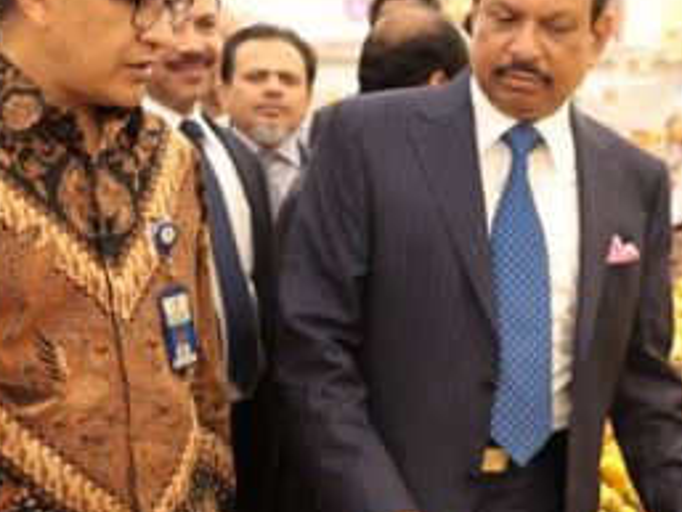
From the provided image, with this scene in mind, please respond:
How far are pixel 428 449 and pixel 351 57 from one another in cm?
2215

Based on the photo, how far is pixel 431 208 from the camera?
78.8 inches

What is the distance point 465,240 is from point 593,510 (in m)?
0.51

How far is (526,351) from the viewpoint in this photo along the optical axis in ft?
6.55

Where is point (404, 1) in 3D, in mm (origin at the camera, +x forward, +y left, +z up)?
(3813, -193, 760)

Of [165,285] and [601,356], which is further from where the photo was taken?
[601,356]

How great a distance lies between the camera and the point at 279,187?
378 centimetres

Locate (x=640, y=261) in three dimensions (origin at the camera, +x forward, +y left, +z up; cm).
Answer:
(216, -52, -1)

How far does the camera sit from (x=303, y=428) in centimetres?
200

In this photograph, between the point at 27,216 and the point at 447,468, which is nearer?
the point at 27,216

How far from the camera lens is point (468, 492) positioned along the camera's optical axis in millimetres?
1978

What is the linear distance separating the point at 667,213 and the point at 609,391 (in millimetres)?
358

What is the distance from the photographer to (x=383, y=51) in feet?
10.3

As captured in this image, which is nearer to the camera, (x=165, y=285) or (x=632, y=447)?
(x=165, y=285)

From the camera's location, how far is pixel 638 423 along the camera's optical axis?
228 centimetres

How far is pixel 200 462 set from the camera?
1.78m

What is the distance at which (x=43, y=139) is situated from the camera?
1.60 meters

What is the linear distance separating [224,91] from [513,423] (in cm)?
232

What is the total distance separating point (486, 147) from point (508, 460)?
510 millimetres

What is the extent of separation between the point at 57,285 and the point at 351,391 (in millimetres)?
597

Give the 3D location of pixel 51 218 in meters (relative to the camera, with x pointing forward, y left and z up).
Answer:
(1.57, 0.35, 0.04)
